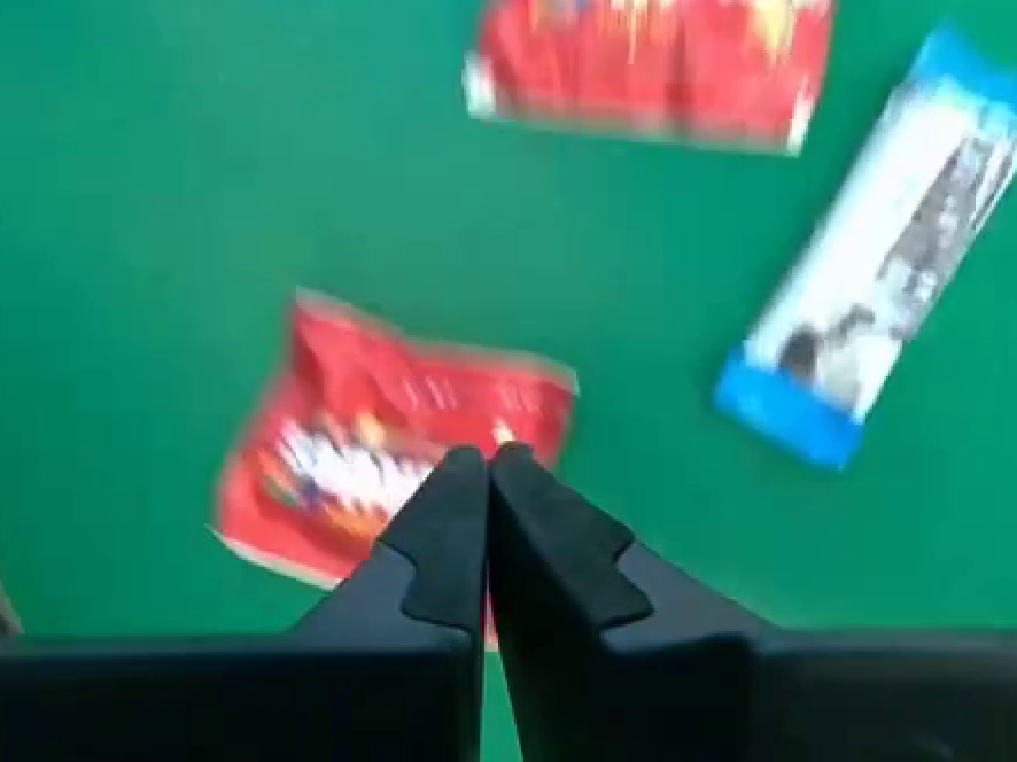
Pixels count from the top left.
Looking at the bar, how wide is it?
A) 1.2 inches
B) 2.3 inches
C) 4.3 inches
=> A) 1.2 inches
What is the real-world size of the bar at its longest?
A) 3.9 inches
B) 7.7 inches
C) 5.5 inches
D) 10.7 inches
=> A) 3.9 inches
How far from the camera would you say the red packet is?
A) 1.9 inches
B) 7.5 inches
C) 3.0 inches
D) 4.8 inches
=> B) 7.5 inches
